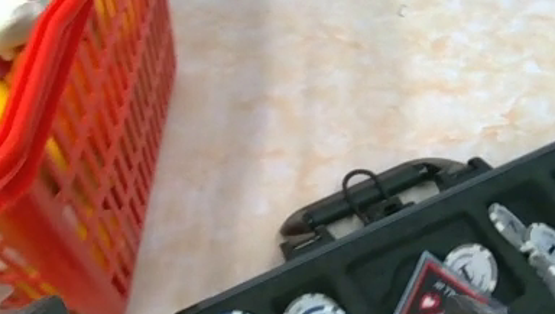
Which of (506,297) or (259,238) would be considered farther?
(259,238)

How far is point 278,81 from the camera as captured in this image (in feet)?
1.845

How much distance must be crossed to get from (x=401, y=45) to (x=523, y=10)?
12.1 cm

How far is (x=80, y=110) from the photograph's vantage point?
1.062 ft

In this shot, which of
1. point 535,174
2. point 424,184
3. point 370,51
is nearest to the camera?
point 535,174

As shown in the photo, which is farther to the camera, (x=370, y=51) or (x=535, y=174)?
(x=370, y=51)

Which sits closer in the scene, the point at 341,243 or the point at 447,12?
the point at 341,243

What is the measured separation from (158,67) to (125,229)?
0.136 metres

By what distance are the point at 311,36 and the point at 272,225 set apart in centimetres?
20.2

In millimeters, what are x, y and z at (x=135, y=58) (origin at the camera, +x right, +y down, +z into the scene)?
(-94, -64, 419)

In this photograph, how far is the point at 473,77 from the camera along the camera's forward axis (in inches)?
21.59

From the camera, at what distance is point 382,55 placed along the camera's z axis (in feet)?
1.874

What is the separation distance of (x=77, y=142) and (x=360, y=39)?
33.5 centimetres

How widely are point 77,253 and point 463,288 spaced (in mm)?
226

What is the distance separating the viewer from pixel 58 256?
312 millimetres

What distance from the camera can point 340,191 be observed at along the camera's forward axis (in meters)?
0.468

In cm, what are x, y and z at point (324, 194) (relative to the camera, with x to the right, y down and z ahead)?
(3.7, 3.0, 49.0)

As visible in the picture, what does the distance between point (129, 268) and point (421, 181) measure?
220mm

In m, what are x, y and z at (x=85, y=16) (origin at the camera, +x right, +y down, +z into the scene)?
(-0.088, -0.064, 0.294)

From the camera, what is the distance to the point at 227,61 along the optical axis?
0.583 m

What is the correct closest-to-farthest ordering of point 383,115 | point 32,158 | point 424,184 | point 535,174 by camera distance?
point 32,158 → point 535,174 → point 424,184 → point 383,115

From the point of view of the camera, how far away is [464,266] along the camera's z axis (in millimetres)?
392

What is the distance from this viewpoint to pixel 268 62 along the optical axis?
0.577m
